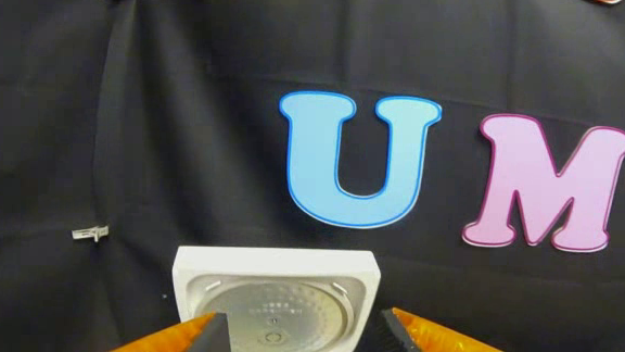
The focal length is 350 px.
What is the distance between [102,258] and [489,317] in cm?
98.3

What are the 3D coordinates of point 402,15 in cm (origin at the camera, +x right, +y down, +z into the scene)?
(18.9, -37.3, 63.1)

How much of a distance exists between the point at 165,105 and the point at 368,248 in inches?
23.50

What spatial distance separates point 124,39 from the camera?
749 mm

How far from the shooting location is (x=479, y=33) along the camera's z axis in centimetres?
59.3

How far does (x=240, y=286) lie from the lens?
0.376 meters

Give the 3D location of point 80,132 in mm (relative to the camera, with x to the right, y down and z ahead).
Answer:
(-583, -119, 726)

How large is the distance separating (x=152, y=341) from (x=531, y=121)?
71.1 cm

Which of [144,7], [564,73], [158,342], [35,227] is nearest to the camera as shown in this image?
[158,342]

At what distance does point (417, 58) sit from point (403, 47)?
38 millimetres

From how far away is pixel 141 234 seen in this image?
815 mm

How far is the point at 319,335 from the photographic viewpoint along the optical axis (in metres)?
0.421

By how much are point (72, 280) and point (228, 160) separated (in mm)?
572

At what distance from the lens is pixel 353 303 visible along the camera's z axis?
401 millimetres

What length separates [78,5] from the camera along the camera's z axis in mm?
624

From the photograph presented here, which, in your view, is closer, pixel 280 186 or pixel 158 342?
pixel 158 342

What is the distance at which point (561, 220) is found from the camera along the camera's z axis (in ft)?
1.864

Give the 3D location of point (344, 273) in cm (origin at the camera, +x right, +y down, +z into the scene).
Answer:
(3.5, 12.0, 36.3)

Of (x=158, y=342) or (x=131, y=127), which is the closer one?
(x=158, y=342)

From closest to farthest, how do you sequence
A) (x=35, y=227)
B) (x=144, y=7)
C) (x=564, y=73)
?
(x=564, y=73)
(x=35, y=227)
(x=144, y=7)

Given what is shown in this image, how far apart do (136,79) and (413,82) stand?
67.4 cm

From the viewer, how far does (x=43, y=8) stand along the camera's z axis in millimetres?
535

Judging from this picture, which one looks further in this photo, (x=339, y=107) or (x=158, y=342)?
(x=339, y=107)
